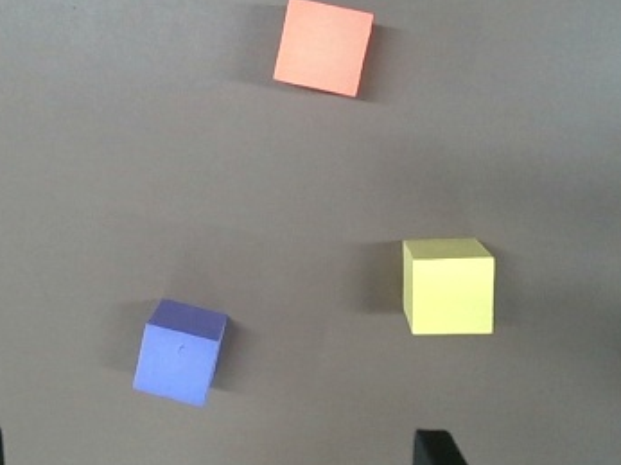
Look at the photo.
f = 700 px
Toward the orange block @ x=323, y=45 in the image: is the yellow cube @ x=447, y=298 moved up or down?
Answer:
up
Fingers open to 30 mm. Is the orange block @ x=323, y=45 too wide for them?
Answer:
yes
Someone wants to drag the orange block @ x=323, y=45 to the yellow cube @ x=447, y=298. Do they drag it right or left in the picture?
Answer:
right
